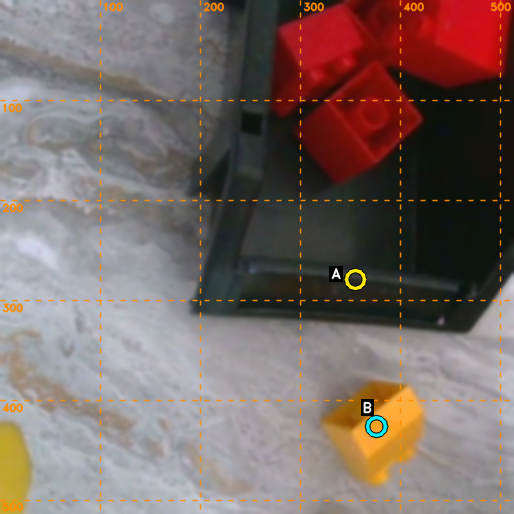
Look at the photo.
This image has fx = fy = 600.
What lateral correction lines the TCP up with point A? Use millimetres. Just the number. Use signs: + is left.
-12
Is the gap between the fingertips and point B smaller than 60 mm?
no
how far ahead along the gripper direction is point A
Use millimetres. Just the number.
126
